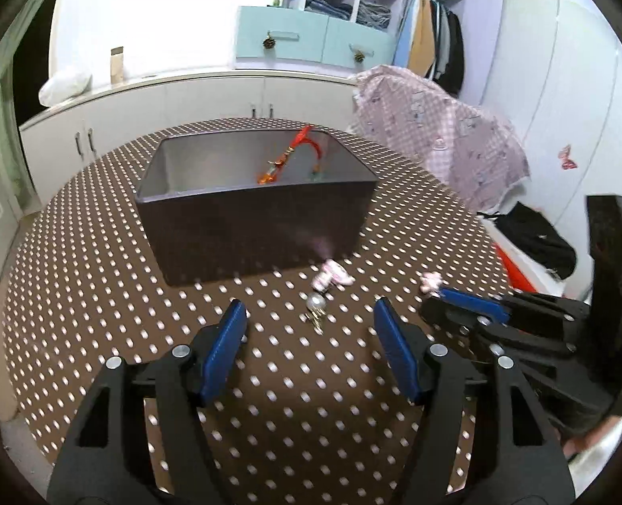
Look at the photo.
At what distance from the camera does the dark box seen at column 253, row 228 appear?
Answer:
That's 0.134 m.
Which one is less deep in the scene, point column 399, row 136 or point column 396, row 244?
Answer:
point column 396, row 244
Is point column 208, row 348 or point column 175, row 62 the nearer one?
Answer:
Point column 208, row 348 is nearer.
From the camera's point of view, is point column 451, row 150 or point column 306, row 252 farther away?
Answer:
It's point column 451, row 150.
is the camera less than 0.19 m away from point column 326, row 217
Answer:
Yes
